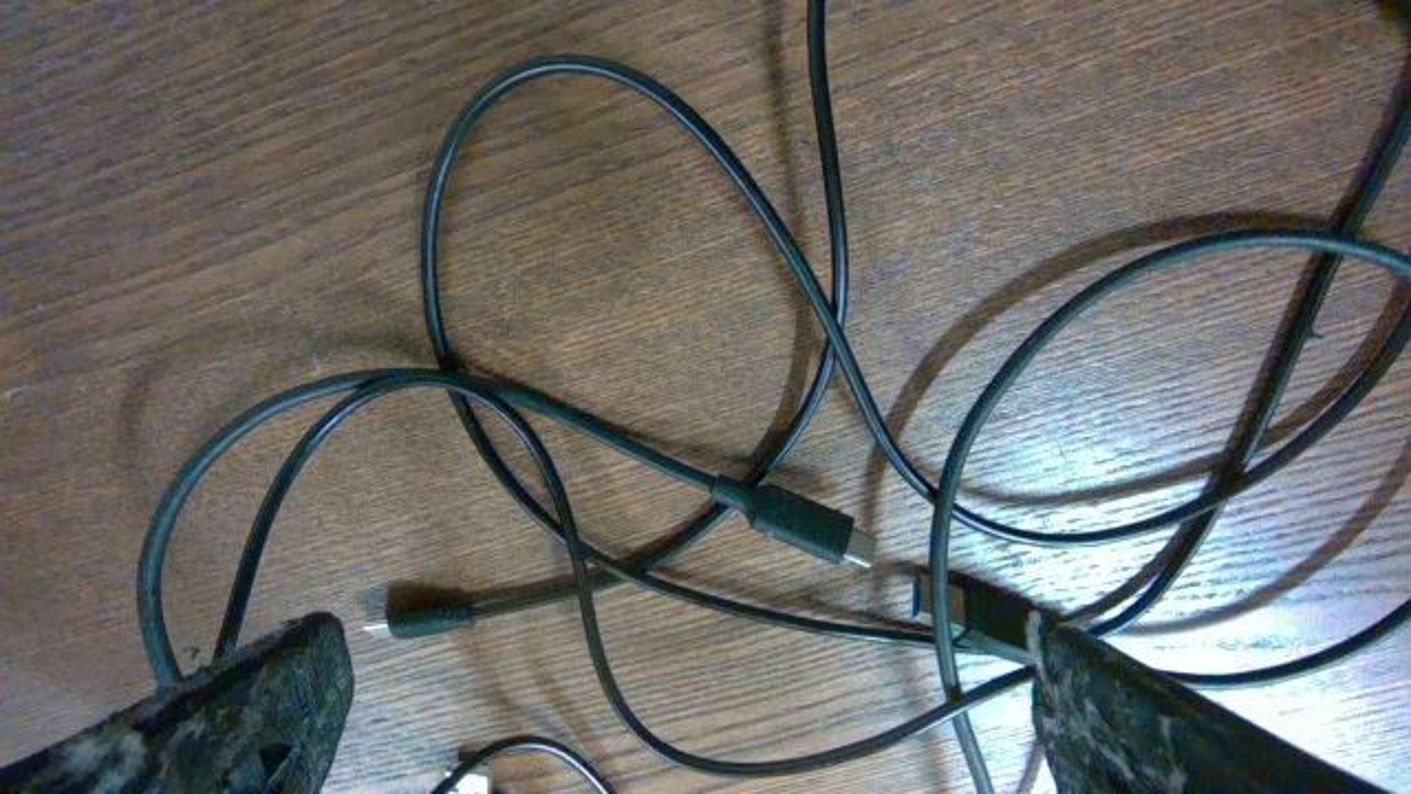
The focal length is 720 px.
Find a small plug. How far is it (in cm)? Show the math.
Pixel: (801, 521)
Edge pixels: (713, 486), (874, 553)
Size in pixels = √((874 − 713)² + (553 − 486)²) = 174 px
Real size ≈ 4.6 cm
Depth = focal length × real size ÷ size in pixels = 720 × 4.6 ÷ 174 = 19.0 cm
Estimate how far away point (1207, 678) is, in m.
0.19
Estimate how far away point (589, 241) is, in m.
0.17
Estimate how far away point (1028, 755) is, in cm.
20.2
